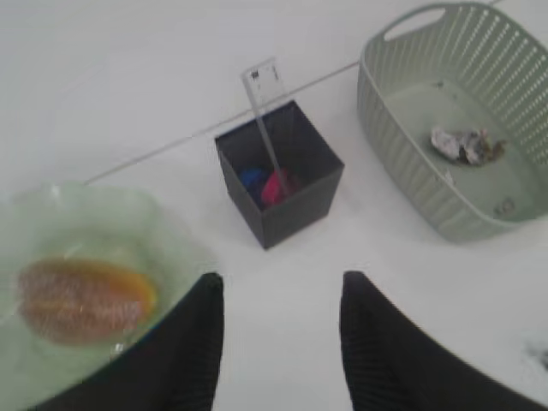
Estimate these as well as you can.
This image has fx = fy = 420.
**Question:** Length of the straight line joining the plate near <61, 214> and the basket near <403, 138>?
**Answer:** About 295 mm

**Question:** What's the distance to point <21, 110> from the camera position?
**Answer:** About 452 mm

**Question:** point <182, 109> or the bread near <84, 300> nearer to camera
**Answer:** The bread near <84, 300>

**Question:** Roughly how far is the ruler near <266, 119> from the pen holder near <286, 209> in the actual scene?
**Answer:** About 73 mm

